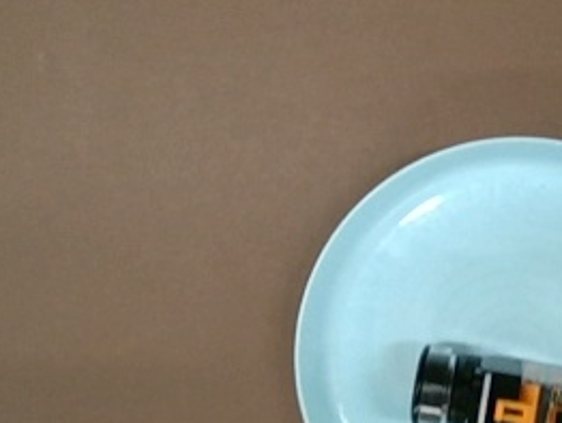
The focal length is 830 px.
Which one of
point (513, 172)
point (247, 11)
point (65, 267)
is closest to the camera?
point (513, 172)

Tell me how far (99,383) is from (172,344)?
0.131 feet

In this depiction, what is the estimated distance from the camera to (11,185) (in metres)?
0.405

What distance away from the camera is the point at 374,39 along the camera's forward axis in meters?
0.361

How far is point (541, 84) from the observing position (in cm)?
34.3

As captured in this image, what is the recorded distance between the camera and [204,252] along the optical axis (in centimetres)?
38.3

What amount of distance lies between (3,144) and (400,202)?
0.187m

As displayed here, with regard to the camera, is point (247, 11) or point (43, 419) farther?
point (43, 419)

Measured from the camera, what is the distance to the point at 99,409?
1.304ft

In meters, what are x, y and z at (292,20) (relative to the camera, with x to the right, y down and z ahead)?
(0.006, -0.083, 0.370)

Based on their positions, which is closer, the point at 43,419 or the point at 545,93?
the point at 545,93

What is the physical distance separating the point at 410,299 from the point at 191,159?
0.116 m

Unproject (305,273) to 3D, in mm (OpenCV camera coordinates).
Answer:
(12, 28, 372)

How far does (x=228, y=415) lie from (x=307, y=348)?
0.055 m

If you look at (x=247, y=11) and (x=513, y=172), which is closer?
(x=513, y=172)

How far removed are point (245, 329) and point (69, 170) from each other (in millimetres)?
109

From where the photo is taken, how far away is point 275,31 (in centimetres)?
37.2

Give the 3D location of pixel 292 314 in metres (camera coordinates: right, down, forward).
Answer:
(0.006, 0.046, 0.374)

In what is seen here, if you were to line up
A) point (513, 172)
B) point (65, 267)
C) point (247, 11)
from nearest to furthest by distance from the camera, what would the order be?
point (513, 172), point (247, 11), point (65, 267)

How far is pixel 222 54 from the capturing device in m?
0.378

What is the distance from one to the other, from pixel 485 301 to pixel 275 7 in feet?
0.517

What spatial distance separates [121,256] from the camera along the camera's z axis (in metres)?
0.393

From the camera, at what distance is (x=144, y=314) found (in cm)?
39.1
